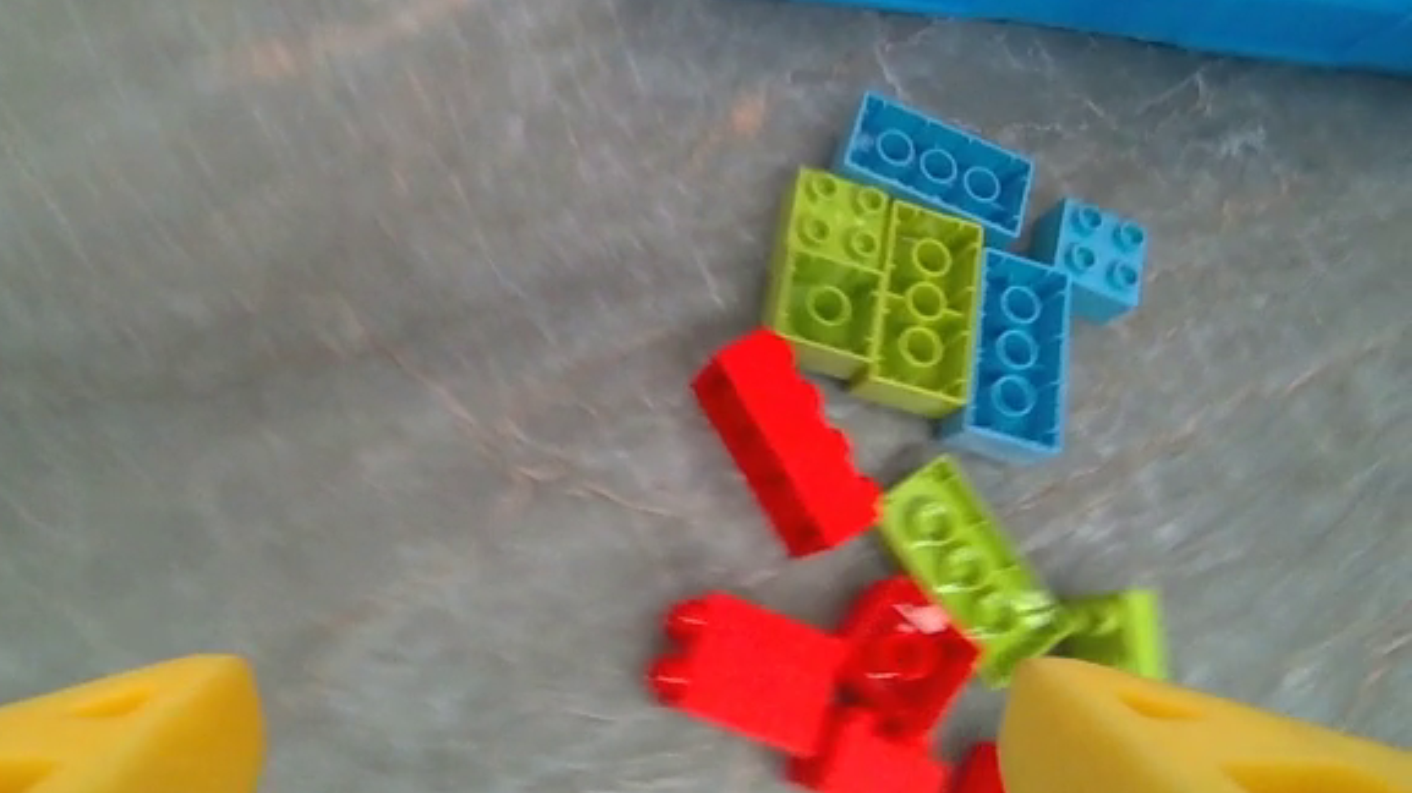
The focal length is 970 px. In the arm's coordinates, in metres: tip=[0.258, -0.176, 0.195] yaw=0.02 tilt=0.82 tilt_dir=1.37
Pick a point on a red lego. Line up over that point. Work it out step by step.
Red lego: at (816, 498)
Spot straight below the gripper: (487, 698)
Offset right in the picture ≈ 0.087 m
Offset up in the picture ≈ 0.051 m
Picture right, in the arm's axes = (cos(yaw), sin(yaw)) = (cos(0.02), sin(0.02)) = (1.000, 0.020)
Picture up, in the arm's axes = (-sin(yaw), cos(yaw)) = (-0.020, 1.000)
Move = offset right × picture right + offset up × picture up = 0.087 × (1.000, 0.020) + 0.051 × (-0.020, 1.000) = (0.086, 0.053) m
Target = tip + move = (0.258, -0.176) + (0.086, 0.053) = (0.344, -0.123) m
Length of the move = √(0.086² + 0.053²) = 0.101 m
Already lined up (within 0.02 m)? 0.101 ≥ 0.02, so no
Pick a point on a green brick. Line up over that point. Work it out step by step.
Green brick: at (940, 529)
Spot straight below the gripper: (487, 698)
Offset right in the picture ≈ 0.136 m
Offset up in the picture ≈ 0.047 m
Picture right, in the arm's axes = (cos(yaw), sin(yaw)) = (cos(0.02), sin(0.02)) = (1.000, 0.020)
Picture up, in the arm's axes = (-sin(yaw), cos(yaw)) = (-0.020, 1.000)
Move = offset right × picture right + offset up × picture up = 0.136 × (1.000, 0.020) + 0.047 × (-0.020, 1.000) = (0.135, 0.050) m
Target = tip + move = (0.258, -0.176) + (0.135, 0.050) = (0.393, -0.126) m
Length of the move = √(0.135² + 0.050²) = 0.144 m
Already lined up (within 0.02 m)? 0.144 ≥ 0.02, so no
